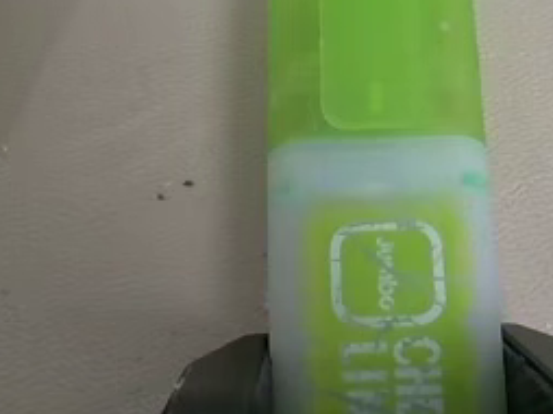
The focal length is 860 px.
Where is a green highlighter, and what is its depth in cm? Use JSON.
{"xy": [390, 397], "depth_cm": 8.3}
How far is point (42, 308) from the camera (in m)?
0.105
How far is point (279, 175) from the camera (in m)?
0.092
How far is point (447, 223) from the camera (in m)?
0.089
